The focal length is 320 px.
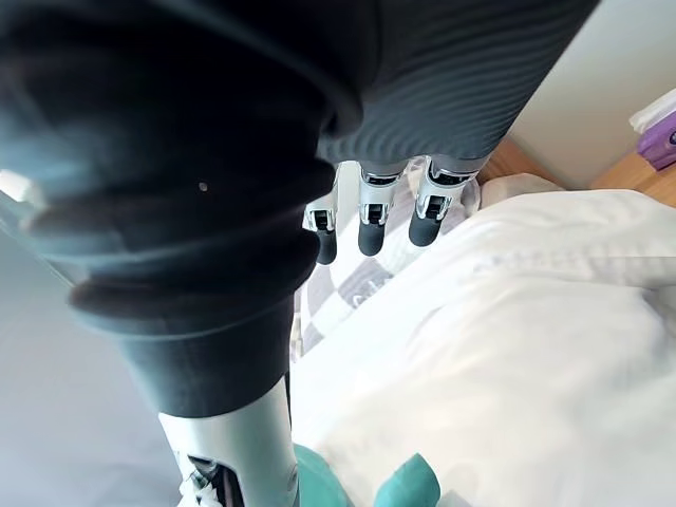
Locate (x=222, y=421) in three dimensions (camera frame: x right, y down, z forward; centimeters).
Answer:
(-2.3, 3.2, 6.7)

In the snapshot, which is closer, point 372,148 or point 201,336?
point 201,336

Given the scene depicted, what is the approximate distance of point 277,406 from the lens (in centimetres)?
7.3

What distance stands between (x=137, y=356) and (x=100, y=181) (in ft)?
0.112

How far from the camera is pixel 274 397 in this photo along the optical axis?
0.234 feet

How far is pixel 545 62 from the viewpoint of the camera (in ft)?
0.223

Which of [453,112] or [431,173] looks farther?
[431,173]

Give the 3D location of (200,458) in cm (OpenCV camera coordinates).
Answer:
(-2.9, 4.2, 7.0)

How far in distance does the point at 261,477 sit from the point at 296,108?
0.262 feet

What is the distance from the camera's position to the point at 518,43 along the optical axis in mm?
60

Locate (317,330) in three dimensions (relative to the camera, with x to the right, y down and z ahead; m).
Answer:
(-0.037, 0.163, 0.826)

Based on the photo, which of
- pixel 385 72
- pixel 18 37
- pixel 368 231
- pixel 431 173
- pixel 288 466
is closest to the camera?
pixel 18 37

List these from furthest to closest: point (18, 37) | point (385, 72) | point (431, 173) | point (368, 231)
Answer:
point (368, 231) > point (431, 173) > point (385, 72) > point (18, 37)

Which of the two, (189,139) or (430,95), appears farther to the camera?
(430,95)

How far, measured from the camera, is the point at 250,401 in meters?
0.068

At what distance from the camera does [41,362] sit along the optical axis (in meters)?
1.003

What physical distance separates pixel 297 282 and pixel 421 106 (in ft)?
0.157

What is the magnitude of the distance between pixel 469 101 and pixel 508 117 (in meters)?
0.018

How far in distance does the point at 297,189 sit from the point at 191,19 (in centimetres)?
2.9

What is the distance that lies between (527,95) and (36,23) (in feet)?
0.310

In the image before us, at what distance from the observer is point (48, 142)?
0.046 metres

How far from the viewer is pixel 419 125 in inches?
3.04

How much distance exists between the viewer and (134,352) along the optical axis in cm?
6.3
